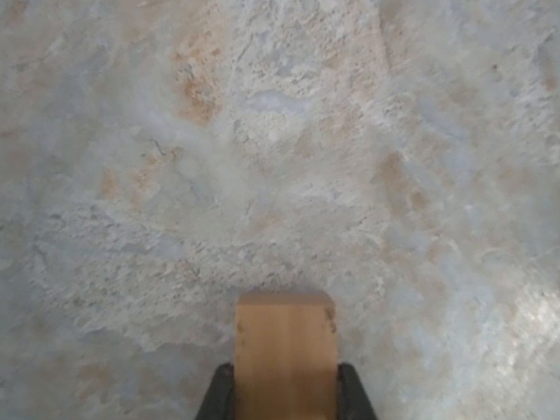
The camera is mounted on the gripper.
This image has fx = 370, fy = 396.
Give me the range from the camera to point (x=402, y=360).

Approximately 10.5 centimeters.

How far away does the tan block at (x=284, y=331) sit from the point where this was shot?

About 9.2 centimeters from the camera.

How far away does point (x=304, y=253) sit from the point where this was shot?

Its depth is about 10.5 centimeters.

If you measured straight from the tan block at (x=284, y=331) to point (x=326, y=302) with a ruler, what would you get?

Around 1.2 centimeters, point to point.

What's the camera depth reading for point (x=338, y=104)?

Around 10.3 centimeters.

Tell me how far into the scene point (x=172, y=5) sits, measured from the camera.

Maybe 10.6 centimeters.

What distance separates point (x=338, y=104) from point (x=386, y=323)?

Close to 5.8 centimeters.

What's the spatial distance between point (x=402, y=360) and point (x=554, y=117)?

Roughly 7.5 centimeters in a straight line.

